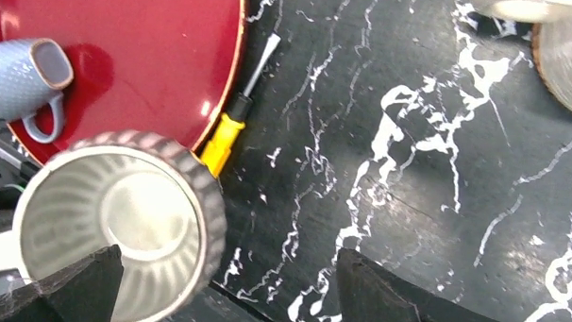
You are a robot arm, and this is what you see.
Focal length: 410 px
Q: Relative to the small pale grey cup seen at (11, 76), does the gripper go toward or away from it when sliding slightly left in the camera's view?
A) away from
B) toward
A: B
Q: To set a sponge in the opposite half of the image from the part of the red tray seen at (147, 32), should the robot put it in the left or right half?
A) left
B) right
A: B
